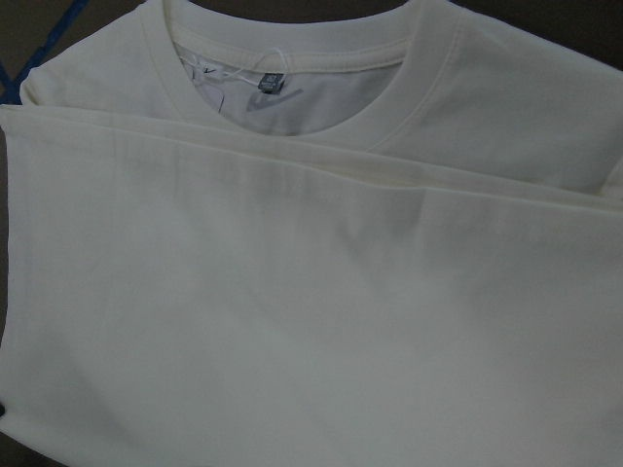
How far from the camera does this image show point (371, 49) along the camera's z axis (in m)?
0.237

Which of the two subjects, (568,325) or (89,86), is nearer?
(568,325)

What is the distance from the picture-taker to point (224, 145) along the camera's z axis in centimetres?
27.8

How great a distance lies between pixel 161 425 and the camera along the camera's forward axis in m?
0.346

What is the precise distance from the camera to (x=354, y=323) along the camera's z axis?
26.7cm

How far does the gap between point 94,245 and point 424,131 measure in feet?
0.830

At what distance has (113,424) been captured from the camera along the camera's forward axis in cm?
36.7

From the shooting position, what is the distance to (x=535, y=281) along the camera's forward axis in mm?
226

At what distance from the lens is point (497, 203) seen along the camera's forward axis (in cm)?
22.5

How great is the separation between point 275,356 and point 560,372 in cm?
16.4

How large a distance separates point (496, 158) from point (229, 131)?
0.506 ft

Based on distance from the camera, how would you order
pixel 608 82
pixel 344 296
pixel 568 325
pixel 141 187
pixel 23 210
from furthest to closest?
pixel 23 210 → pixel 141 187 → pixel 344 296 → pixel 568 325 → pixel 608 82

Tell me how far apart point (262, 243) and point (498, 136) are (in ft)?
0.483

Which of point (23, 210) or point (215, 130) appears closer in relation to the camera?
point (215, 130)

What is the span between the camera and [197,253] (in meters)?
0.301

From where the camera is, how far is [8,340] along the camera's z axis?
399mm

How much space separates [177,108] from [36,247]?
0.184 metres

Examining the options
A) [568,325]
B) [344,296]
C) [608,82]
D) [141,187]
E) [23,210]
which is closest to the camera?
[608,82]

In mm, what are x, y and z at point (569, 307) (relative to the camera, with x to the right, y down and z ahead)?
(127, 38, 223)

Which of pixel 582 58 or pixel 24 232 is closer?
pixel 582 58

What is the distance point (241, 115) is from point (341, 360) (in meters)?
0.162

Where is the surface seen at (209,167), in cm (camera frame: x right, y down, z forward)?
(-6.5, -4.1, 28.5)

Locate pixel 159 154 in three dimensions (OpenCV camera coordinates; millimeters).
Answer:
(-101, -51, 297)
